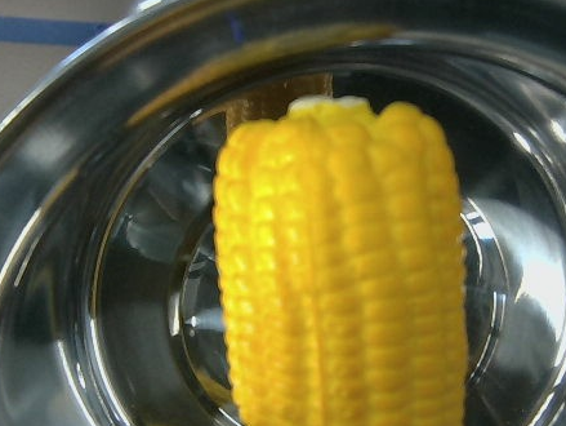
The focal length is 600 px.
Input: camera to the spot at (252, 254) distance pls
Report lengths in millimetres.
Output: 121
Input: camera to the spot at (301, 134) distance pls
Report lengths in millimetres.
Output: 114
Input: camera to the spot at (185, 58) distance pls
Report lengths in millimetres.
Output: 129
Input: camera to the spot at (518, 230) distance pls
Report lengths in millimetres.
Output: 231
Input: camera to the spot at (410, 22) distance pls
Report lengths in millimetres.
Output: 136
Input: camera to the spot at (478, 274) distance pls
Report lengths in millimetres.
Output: 239
